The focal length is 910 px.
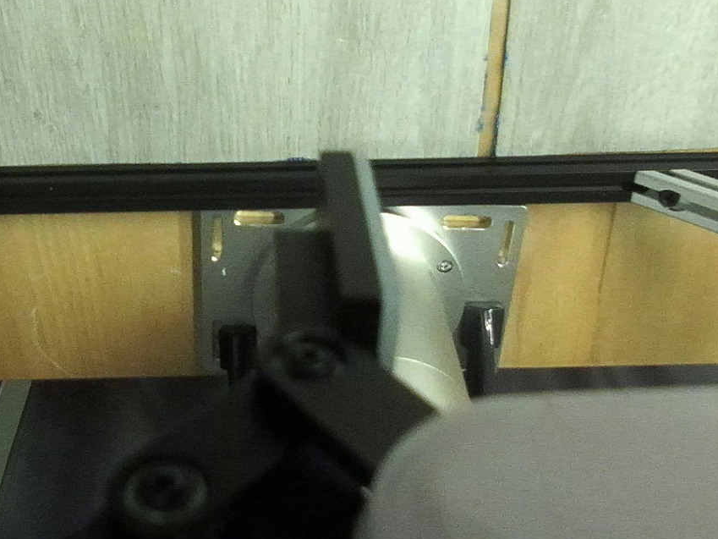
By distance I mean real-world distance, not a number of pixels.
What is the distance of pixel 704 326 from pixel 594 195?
136 millimetres

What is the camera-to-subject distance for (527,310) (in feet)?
1.890

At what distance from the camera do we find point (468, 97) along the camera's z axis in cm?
49.0

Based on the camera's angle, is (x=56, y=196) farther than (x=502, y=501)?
Yes

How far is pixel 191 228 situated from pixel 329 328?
42.1 centimetres

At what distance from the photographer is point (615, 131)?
20.04 inches

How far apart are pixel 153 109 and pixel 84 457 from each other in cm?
42.0

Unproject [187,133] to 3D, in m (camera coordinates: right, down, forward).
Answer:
(-0.093, -0.074, 0.486)

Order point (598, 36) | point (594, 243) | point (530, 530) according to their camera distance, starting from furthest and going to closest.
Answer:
point (594, 243) > point (598, 36) > point (530, 530)

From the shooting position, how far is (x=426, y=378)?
0.424 meters

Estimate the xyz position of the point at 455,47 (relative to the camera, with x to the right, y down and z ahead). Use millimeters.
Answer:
(49, -115, 473)

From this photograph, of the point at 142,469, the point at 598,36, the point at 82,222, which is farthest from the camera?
the point at 82,222

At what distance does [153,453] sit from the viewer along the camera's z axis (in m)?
0.099

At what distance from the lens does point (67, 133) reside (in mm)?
480

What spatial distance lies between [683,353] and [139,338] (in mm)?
341

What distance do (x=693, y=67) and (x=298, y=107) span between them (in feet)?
0.680

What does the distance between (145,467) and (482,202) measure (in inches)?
17.15

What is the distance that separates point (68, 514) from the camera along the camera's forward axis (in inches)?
29.18

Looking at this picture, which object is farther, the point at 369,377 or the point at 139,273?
the point at 139,273

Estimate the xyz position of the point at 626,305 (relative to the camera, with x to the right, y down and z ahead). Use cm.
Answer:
(16.0, 2.0, 57.8)

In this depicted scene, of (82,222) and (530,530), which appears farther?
(82,222)

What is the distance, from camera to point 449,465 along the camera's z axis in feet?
0.257

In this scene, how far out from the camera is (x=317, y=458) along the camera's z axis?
0.330 ft
